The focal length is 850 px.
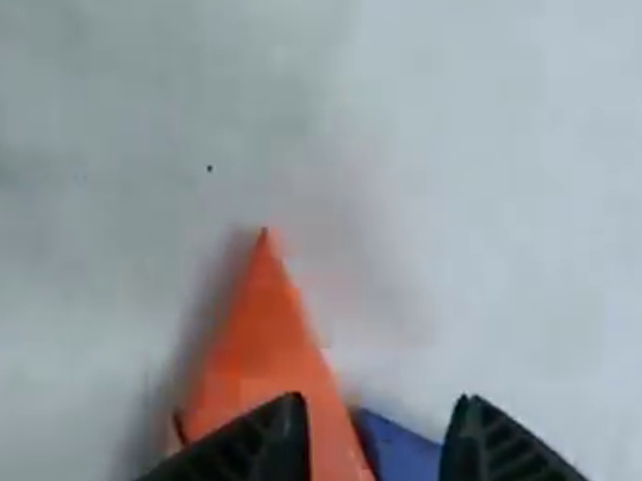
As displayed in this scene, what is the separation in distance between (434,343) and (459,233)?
0.063 feet

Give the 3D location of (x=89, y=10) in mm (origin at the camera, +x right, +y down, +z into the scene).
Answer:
(-35, -35, 133)

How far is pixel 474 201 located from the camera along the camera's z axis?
140 mm

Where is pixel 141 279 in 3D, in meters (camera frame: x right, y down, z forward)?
(-0.029, 0.006, 0.140)

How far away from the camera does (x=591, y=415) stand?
147mm

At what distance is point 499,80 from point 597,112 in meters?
0.017

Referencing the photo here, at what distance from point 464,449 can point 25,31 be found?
3.52 inches

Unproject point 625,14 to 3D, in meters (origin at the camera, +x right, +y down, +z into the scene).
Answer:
(0.048, -0.036, 0.136)

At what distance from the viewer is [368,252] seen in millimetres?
141

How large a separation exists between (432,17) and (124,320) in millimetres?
69

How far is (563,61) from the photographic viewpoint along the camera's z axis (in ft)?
0.449

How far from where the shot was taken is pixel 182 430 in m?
0.140

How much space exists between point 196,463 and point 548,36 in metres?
0.084

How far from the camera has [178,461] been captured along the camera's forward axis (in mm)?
108

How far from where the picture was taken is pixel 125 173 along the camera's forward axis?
0.137m

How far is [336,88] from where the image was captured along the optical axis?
0.447 ft

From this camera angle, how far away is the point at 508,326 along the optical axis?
0.144m

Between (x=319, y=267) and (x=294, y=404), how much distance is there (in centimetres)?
2.8
